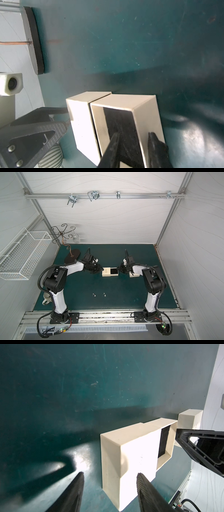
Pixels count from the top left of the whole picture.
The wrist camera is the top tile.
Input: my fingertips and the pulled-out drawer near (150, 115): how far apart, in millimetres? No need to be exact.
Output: 27
